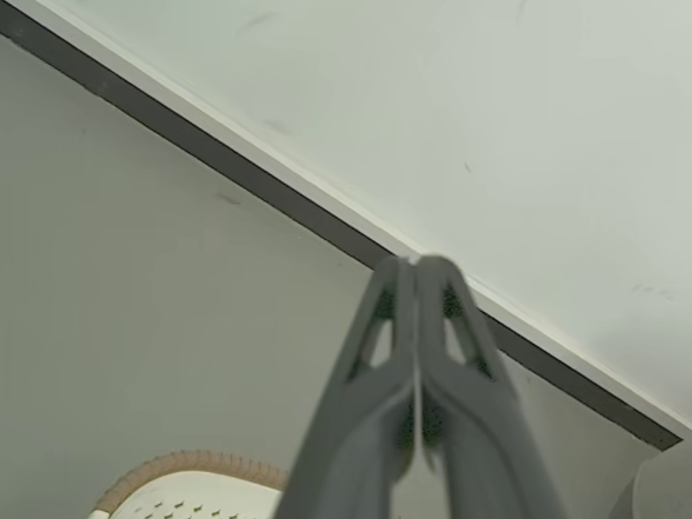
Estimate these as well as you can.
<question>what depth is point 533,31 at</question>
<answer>That's 0.651 meters.</answer>
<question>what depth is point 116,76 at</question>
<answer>That's 0.768 meters.</answer>
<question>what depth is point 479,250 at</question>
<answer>That's 0.839 meters.</answer>
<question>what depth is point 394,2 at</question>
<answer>That's 0.661 meters.</answer>
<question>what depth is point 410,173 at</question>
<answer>That's 0.786 meters.</answer>
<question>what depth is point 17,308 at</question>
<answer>That's 0.592 meters.</answer>
